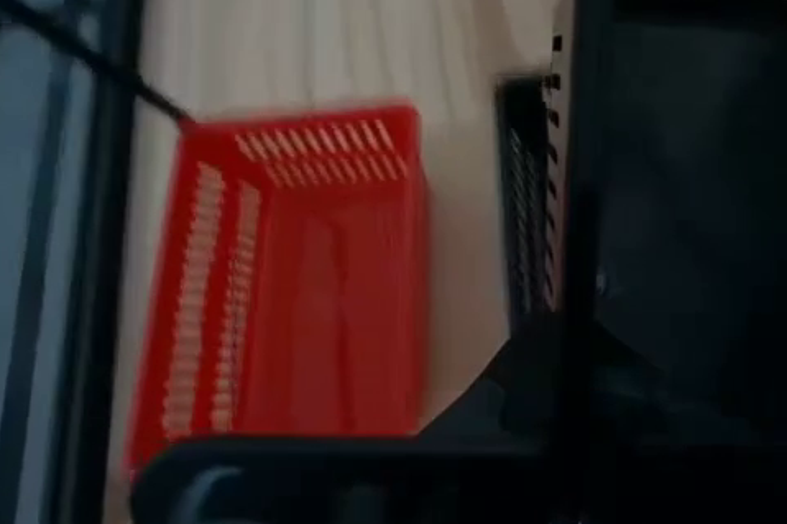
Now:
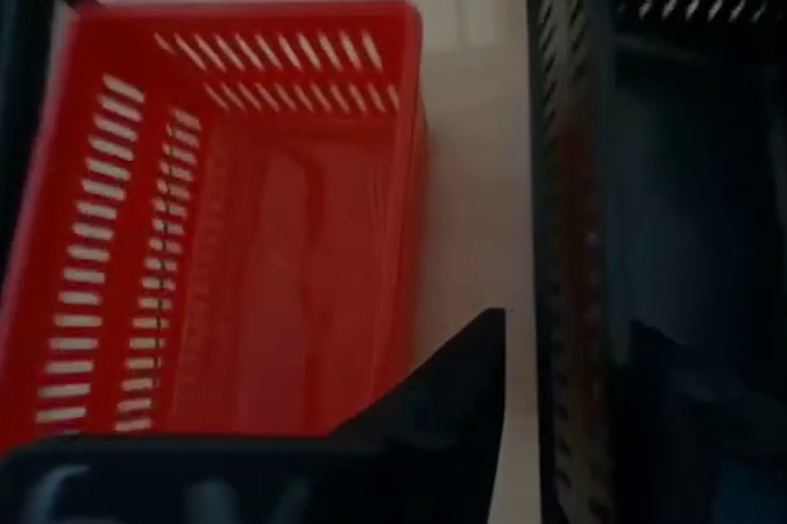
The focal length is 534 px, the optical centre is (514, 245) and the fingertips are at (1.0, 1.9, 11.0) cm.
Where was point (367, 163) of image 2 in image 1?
[380, 216]
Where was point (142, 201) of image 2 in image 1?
[223, 262]
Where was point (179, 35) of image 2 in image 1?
[251, 137]
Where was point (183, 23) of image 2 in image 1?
[254, 129]
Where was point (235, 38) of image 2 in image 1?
[289, 135]
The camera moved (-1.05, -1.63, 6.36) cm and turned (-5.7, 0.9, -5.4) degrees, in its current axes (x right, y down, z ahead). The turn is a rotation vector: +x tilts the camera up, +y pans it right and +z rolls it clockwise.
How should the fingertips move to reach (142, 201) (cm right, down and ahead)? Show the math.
Same point in image 1: (223, 262)
Lens distortion: small
Without the rotation = (223, 262) rotated by (5.7, -0.9, 5.4) degrees = (213, 181)
Parallax in x = 213 - 142 = 71 px
Pixels from centre = 213 - 514 = -301 px
Depth = (focal length * move right - pixels from centre * move ahead) / parallax = (534 * (-1.05) - (-301) * 6.36) / 71 = (-560.7 - (-1914.36)) / 71 = 1353.66 / 71 = 19.1 cm
Right of the camera: about -13.5 cm
Down from the camera: about -1.6 cm
Offset = (right, down, depth) - fingertips = (-13.5, -1.6, 19.1) - (1.0, 1.9, 11.0) = (-14.5, -3.5, 8.1) cm
Is that point where the fingertips would close? no
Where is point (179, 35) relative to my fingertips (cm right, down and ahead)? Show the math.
Same point in image 1: (251, 137)
Lens distortion: small
Without the rotation = (251, 137) rotated by (5.7, -0.9, 5.4) degrees = (247, 53)
Parallax in x = 247 - 179 = 68 px
Pixels from centre = 247 - 514 = -267 px
Depth = (focal length * move right - pixels from centre * move ahead) / parallax = (534 * (-1.05) - (-267) * 6.36) / 68 = (-560.7 - (-1698.12)) / 68 = 1137.42 / 68 = 16.7 cm
Right of the camera: about -10.6 cm
Down from the camera: about -6.7 cm
Offset = (right, down, depth) - fingertips = (-10.6, -6.7, 16.7) - (1.0, 1.9, 11.0) = (-11.6, -8.6, 5.7) cm
Is that point where the fingertips would close? no
